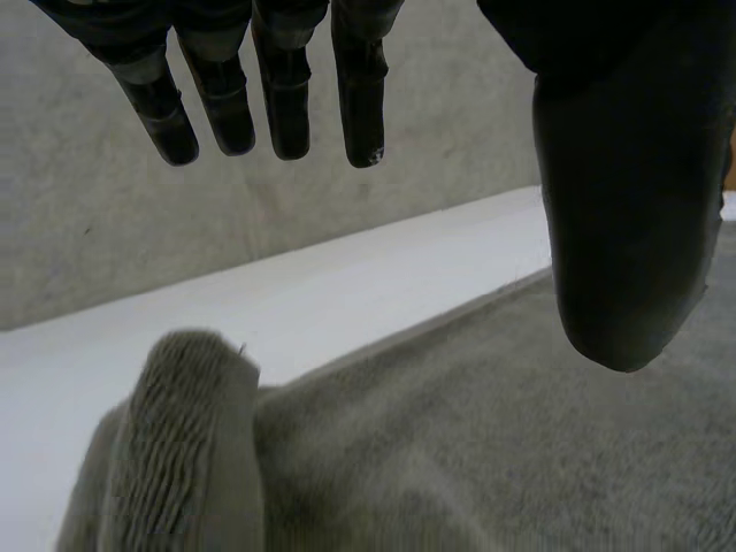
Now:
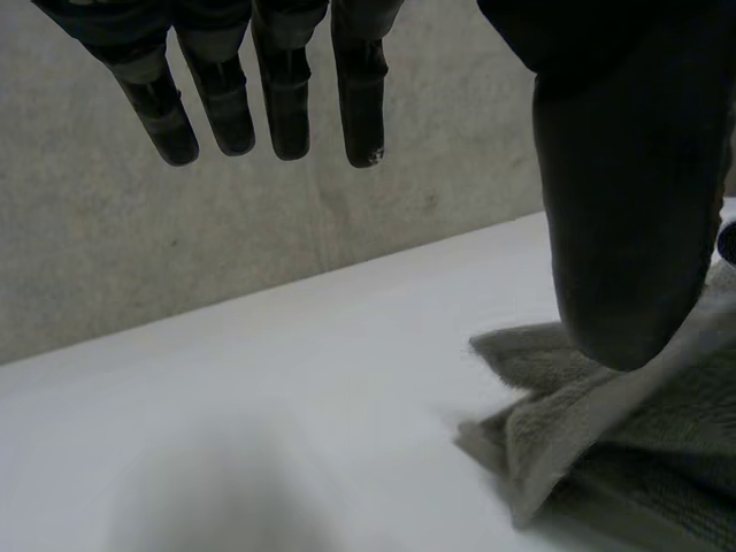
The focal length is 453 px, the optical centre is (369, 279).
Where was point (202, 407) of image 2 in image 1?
[104, 399]
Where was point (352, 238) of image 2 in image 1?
[282, 227]
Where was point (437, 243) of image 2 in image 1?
[369, 232]
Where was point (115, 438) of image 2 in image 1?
[1, 436]
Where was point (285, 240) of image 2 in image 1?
[211, 229]
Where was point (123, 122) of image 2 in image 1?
[24, 99]
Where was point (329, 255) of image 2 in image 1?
[258, 244]
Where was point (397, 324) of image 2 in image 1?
[316, 310]
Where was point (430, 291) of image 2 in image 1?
[354, 278]
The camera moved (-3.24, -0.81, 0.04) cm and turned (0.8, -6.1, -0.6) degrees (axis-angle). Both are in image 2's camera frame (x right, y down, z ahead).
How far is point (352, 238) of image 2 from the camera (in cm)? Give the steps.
Same point in image 1: (282, 227)
Lens distortion: small
Corrected for the turn = (282, 227) rotated by (-0.8, 6.1, 0.6) degrees = (332, 233)
Disparity in x = 332 − 352 = -20 px
Pixels from centre = 332 − 369 = -37 px
Depth = (focal length × move right − pixels from centre × move ahead) / disparity = (453 × (-3.24) − (-37) × 0.04) / (-20) = (-1467.72 − (-1.48)) / (-20) = -1466.24 / (-20) = 73.3 cm
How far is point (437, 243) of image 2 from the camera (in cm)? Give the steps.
Same point in image 1: (369, 232)
Lens distortion: small
Corrected for the turn = (369, 232) rotated by (-0.8, 6.1, 0.6) degrees = (418, 238)
Disparity in x = 418 − 437 = -19 px
Pixels from centre = 418 − 369 = 49 px
Depth = (focal length × move right − pixels from centre × move ahead) / disparity = (453 × (-3.24) − 49 × 0.04) / (-19) = (-1467.72 − 1.96) / (-19) = -1469.68 / (-19) = 77.4 cm
